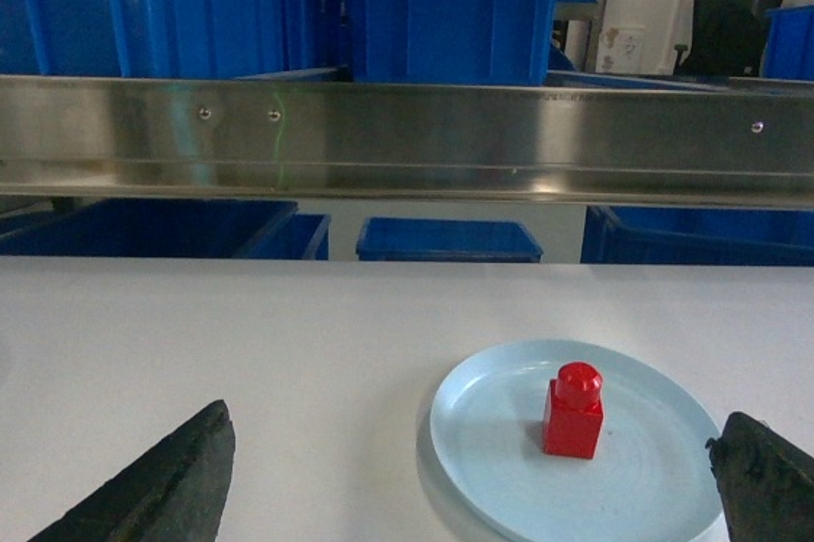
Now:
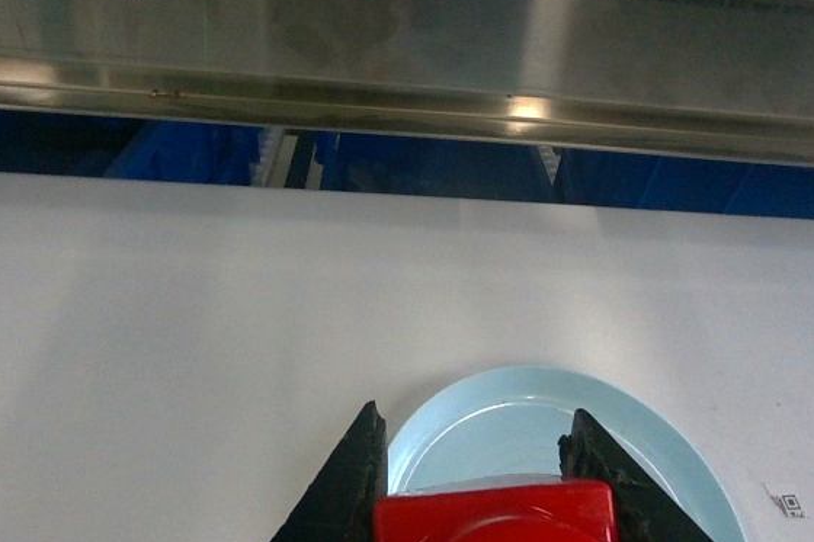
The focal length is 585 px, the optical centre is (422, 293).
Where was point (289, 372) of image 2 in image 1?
[364, 357]
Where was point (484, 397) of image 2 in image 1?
[511, 360]
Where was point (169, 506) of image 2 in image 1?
[283, 429]
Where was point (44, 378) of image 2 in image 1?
[188, 364]
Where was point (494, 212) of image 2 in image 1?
[510, 268]
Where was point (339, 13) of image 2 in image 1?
[394, 118]
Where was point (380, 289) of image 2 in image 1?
[427, 312]
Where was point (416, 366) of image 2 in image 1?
[458, 352]
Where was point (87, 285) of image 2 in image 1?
[214, 315]
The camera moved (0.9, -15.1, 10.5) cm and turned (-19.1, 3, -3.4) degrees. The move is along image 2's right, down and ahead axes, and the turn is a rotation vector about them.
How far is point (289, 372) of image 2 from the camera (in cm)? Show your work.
In image 1: (364, 357)
Lens distortion: small
With the camera's turn undone = (364, 357) rotated by (19.1, -3, 3.4) degrees = (333, 155)
Disparity in y = 155 - 372 = -217 px
Pixels from centre = 155 - 293 = -138 px
Depth = (focal length * move down - pixels from centre * move ahead) / disparity = (585 * (-15.1) - (-138) * 10.5) / (-217) = (-8833.5 - (-1449)) / (-217) = -7384.5 / (-217) = 34.0 cm
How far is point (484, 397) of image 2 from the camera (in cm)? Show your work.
In image 1: (511, 360)
Lens distortion: small
With the camera's turn undone = (511, 360) rotated by (19.1, -3, 3.4) degrees = (483, 167)
Disparity in y = 167 - 397 = -230 px
Pixels from centre = 167 - 293 = -126 px
Depth = (focal length * move down - pixels from centre * move ahead) / disparity = (585 * (-15.1) - (-126) * 10.5) / (-230) = (-8833.5 - (-1323)) / (-230) = -7510.5 / (-230) = 32.7 cm
